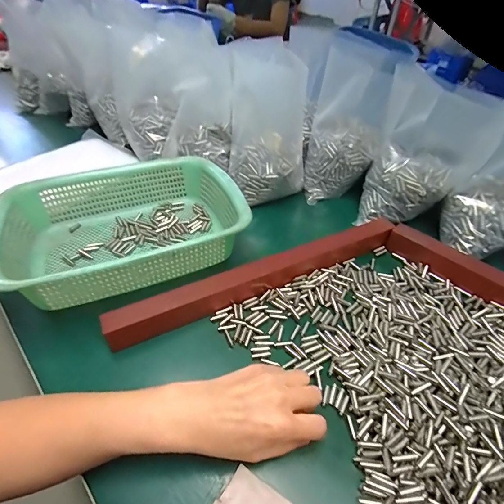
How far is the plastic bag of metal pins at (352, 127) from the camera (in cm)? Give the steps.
Edge pixels: (361, 37), (311, 204)
Actual size ≈ 28.8 cm
Size in pixels = sqrt((361 - 311)^2 + (204 - 37)^2) = 174 px
Focal length ≈ 310 px
Depth = focal length * actual size / size in pixels = 310 * 28.8 / 174 = 51.3 cm
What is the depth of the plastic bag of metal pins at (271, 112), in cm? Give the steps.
Edge pixels: (265, 38), (268, 202)
Actual size ≈ 26.2 cm
Size in pixels = sqrt((268 - 265)^2 + (202 - 38)^2) = 164 px
Depth = focal length * actual size / size in pixels = 310 * 26.2 / 164 = 49.5 cm
